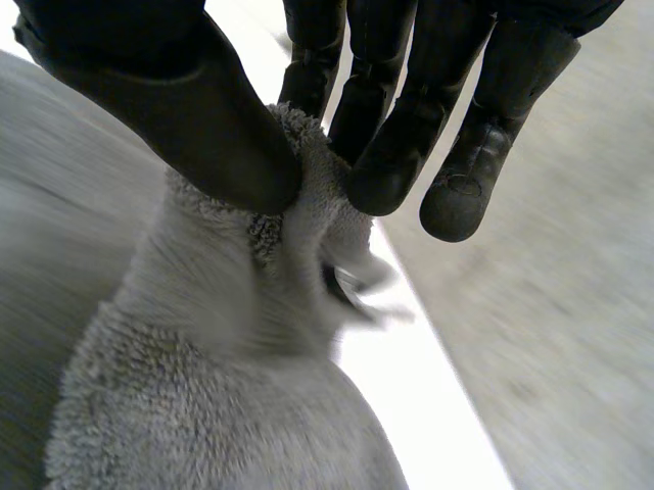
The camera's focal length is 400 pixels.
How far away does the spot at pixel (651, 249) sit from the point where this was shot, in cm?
48 cm

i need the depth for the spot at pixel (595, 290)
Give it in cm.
51 cm

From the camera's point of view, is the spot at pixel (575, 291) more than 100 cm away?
No

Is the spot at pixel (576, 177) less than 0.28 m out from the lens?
No

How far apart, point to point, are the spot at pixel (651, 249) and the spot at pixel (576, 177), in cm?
12 cm

